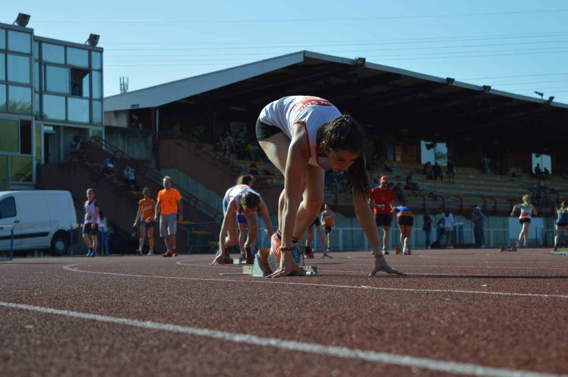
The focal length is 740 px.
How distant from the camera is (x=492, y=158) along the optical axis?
52.9 m

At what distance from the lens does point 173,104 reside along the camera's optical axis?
36719mm

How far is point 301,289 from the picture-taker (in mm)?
5539

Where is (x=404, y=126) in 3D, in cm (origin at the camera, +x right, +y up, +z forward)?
(742, 380, 4538)

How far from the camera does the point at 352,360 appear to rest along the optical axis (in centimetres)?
270

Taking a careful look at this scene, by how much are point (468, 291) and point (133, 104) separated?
32.9 meters

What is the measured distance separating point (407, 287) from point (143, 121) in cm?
3388

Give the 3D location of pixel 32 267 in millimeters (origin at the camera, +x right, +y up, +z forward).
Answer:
(-4127, -1293, 12086)

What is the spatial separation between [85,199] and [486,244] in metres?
18.4

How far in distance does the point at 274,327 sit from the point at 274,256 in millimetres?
3465

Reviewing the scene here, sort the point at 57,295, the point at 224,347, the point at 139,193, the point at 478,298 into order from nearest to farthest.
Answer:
the point at 224,347
the point at 478,298
the point at 57,295
the point at 139,193

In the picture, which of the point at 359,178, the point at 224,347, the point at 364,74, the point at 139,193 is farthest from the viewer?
the point at 364,74

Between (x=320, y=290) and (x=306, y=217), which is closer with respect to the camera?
(x=320, y=290)

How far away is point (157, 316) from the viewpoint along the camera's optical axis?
4043 millimetres

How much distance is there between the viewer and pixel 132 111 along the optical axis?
3788cm

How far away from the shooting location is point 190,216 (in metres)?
28.3

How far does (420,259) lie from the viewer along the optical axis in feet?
48.4

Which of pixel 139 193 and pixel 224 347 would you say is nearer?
pixel 224 347

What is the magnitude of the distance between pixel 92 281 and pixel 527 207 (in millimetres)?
20007

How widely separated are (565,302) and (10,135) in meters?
29.2

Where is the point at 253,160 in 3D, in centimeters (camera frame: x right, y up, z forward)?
(-144, 130, 3466)

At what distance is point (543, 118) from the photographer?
1828 inches

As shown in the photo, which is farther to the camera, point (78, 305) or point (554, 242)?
point (554, 242)
